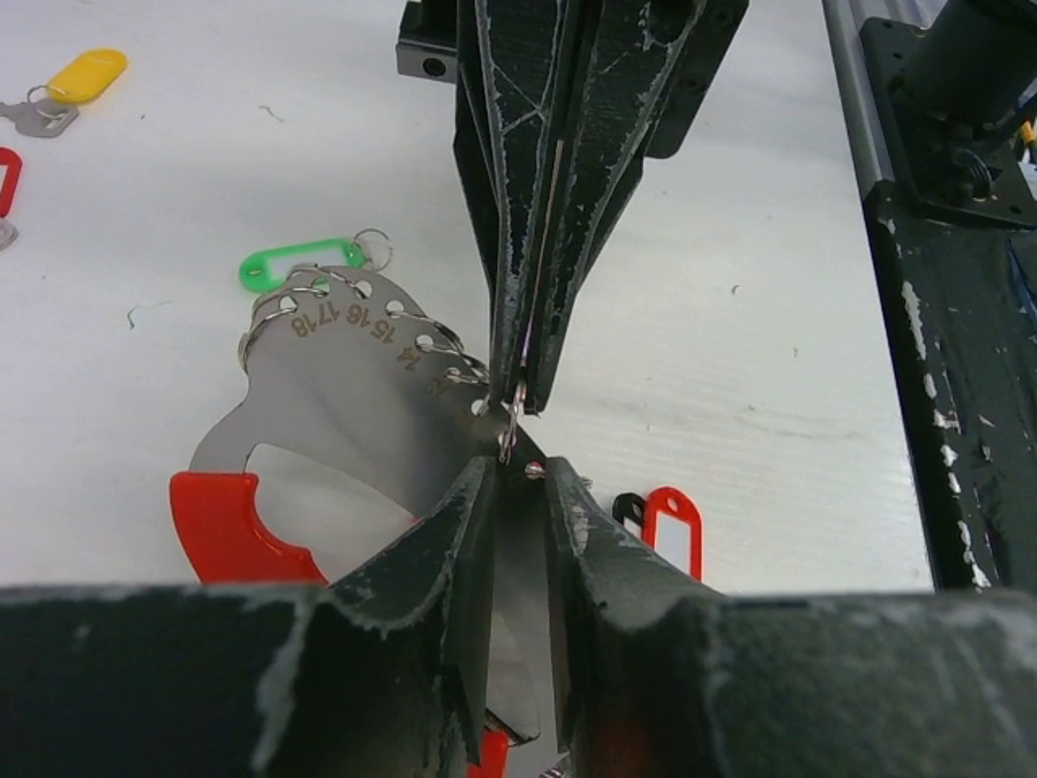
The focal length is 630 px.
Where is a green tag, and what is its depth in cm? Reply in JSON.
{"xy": [264, 271], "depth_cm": 25.2}
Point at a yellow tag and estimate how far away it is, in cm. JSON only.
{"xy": [94, 68], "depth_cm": 30.8}
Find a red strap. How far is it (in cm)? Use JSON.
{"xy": [224, 538], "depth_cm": 14.6}
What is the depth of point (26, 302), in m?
0.23
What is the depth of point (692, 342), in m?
0.26
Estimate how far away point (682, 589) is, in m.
0.07
